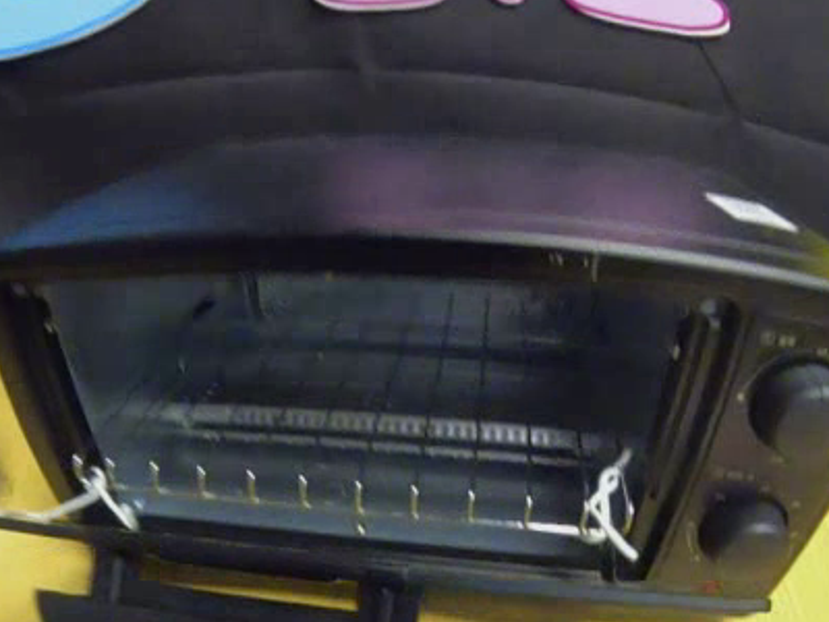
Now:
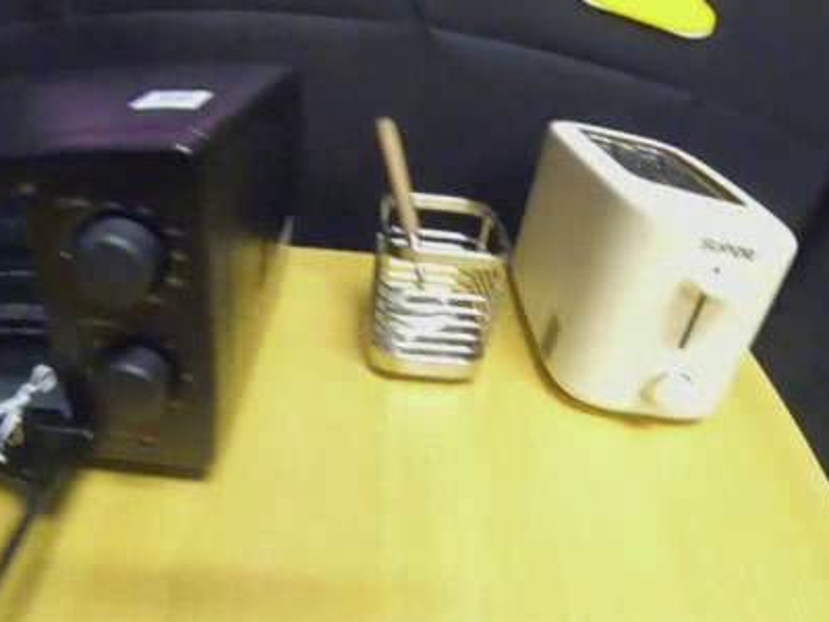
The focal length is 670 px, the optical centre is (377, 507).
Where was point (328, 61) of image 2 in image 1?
[655, 149]
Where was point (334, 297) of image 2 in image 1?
hidden
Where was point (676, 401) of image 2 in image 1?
out of view
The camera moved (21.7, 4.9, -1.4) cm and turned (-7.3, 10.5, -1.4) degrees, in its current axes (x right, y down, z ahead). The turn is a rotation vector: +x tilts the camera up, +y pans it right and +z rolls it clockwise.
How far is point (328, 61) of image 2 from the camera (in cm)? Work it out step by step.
In image 1: (655, 149)
Lens distortion: too large to triangulate
Depth by eye ≈ 47.8 cm
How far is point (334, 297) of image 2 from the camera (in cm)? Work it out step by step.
In image 1: hidden, so can't triangulate
Depth by eye ≈ 45.7 cm
